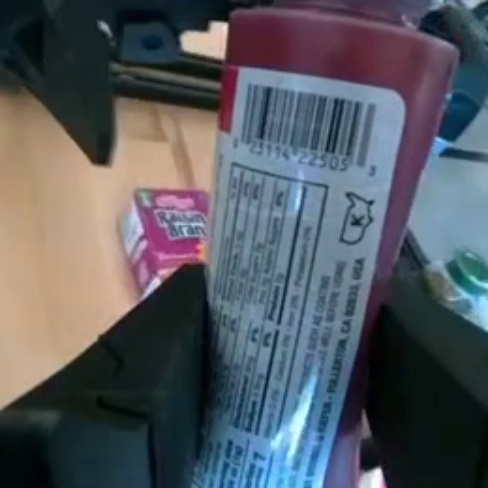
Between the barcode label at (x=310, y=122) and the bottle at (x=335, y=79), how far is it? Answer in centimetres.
0.6 cm.
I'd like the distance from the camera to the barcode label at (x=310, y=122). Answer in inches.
3.1 in.
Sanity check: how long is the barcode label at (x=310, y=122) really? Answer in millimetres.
17 mm.
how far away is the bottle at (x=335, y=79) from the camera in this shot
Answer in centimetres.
7.8 cm.
